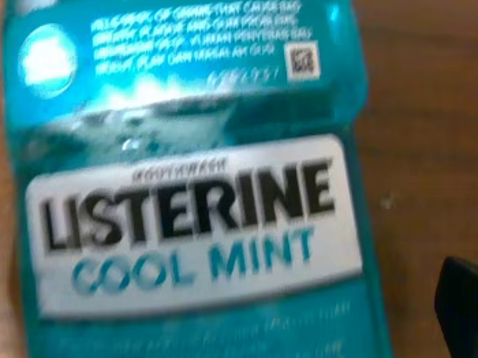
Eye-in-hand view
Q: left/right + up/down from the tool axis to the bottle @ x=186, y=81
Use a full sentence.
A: Getting the TCP in line with the bottle @ x=186, y=81 takes 0.002 m to the left and 0.051 m up.
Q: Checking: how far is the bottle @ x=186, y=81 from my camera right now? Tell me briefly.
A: The camera depth at the bottle @ x=186, y=81 is 0.071 m.
